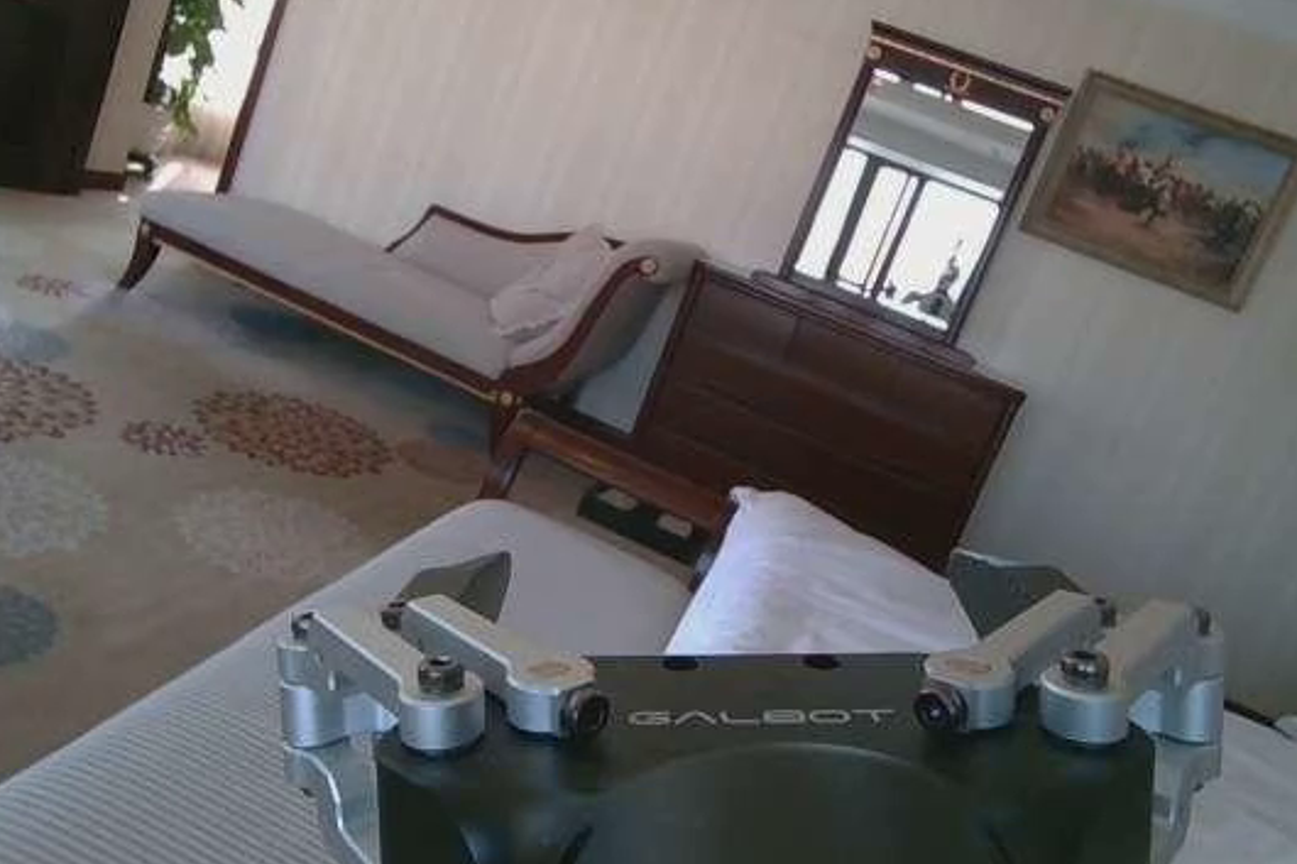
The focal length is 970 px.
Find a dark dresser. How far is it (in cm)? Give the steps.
Location: (791, 392)
Edges: (665, 352), (985, 474)
Apparent span = sqrt((985 - 665)**2 + (474 - 352)**2) = 342 px
True span ~ 113.3 cm
Depth = focal length * true span / apparent span = 970 * 113.3 / 342 = 321.3 cm
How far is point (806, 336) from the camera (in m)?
3.224
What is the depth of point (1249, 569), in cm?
344.0
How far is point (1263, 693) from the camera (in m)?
3.458
